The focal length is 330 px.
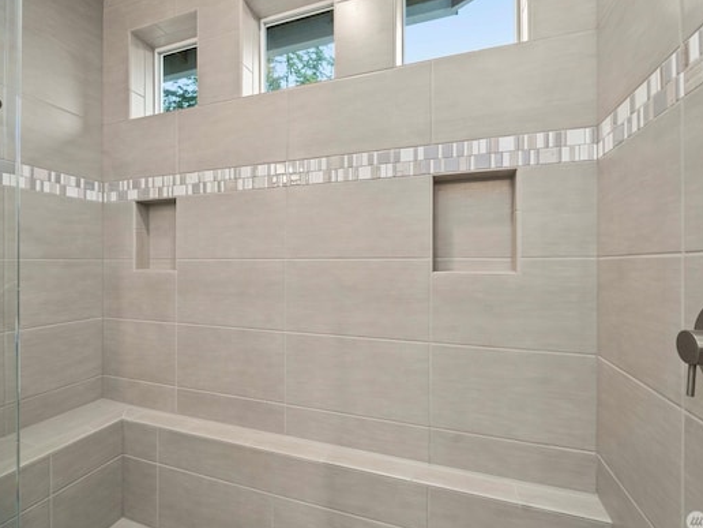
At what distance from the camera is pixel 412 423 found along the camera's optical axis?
128 centimetres

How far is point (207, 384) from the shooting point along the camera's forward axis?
5.24 ft

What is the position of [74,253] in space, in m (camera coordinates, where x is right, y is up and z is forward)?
(-1.46, 0.06, 1.71)

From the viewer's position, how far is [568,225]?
43.3 inches

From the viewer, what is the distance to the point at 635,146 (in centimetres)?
84

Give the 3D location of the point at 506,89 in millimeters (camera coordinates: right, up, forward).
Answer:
(557, 631, 1153)

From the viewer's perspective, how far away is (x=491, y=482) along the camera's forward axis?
117 cm

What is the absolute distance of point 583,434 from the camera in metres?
1.11

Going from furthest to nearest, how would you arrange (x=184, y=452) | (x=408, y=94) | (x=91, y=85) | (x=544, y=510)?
(x=91, y=85) → (x=184, y=452) → (x=408, y=94) → (x=544, y=510)

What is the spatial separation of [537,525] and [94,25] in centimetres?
307

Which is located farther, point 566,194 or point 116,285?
point 116,285

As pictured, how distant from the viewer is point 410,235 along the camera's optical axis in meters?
1.26

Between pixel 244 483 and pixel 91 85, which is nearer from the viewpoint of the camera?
pixel 244 483

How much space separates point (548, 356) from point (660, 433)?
0.38m

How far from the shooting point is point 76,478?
1.46 m

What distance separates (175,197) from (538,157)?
1649 millimetres

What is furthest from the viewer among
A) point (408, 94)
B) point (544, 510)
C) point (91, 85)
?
point (91, 85)

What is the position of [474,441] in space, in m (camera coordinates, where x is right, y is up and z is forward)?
(0.45, -0.64, 1.21)

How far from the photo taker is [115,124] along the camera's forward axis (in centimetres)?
180

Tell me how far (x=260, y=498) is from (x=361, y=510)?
17.2 inches

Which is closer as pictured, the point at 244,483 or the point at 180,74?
the point at 244,483

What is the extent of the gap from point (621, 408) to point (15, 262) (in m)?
1.75

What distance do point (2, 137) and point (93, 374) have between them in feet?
4.66
